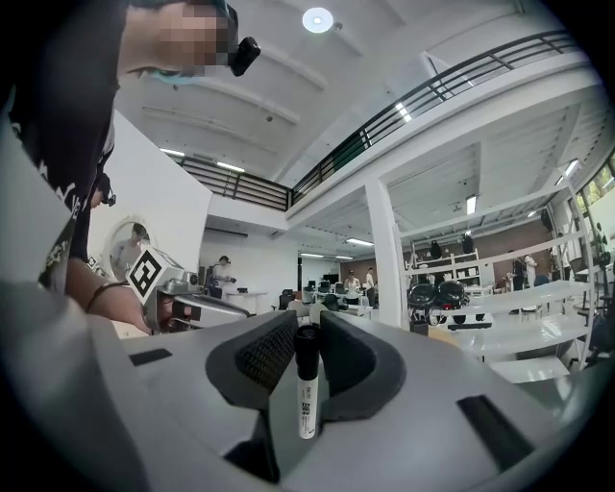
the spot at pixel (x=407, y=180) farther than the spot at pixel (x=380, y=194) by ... 0.39 m.
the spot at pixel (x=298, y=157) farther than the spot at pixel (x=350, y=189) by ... 2.23 m.
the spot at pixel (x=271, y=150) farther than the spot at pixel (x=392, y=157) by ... 3.82 m.
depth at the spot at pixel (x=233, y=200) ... 3.13 m.
